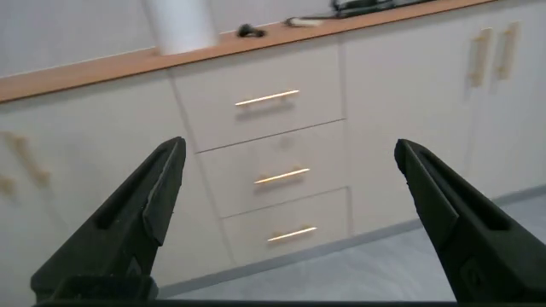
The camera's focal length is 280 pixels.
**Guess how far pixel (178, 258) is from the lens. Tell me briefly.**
Roughly 34.1 inches.

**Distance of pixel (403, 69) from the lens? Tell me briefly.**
Somewhere near 28.0 inches.

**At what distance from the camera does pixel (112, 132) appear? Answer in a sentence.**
It's roughly 25.1 inches from the lens.

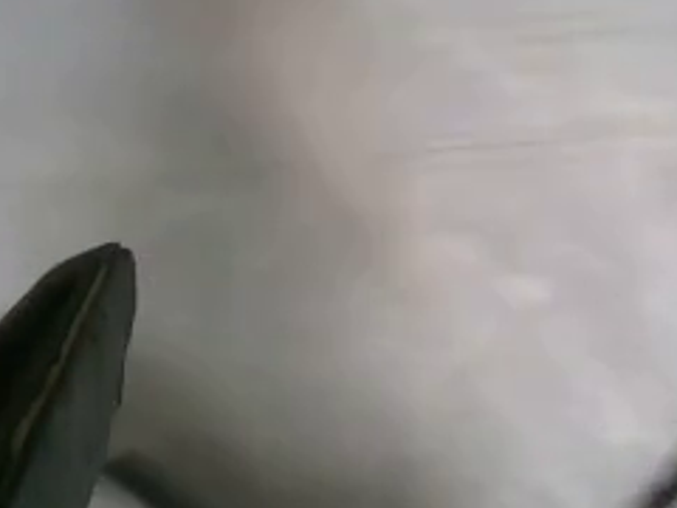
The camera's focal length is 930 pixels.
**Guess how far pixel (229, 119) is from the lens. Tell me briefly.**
Roughly 31.5 inches.

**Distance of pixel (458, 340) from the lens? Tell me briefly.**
Somewhere near 28.9 inches.

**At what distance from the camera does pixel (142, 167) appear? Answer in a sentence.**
It's roughly 31.7 inches from the lens.

